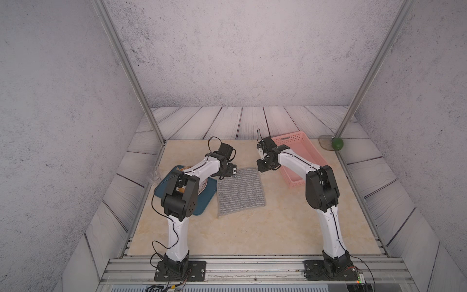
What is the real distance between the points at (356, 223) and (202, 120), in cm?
100.1
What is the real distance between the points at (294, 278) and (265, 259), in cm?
12.9
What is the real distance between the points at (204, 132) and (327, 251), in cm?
93.1
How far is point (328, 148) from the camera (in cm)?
120.2
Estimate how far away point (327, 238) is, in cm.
63.7
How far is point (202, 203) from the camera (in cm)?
94.0
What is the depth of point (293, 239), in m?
0.832
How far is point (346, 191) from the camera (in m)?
0.990
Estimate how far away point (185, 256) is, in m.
0.660
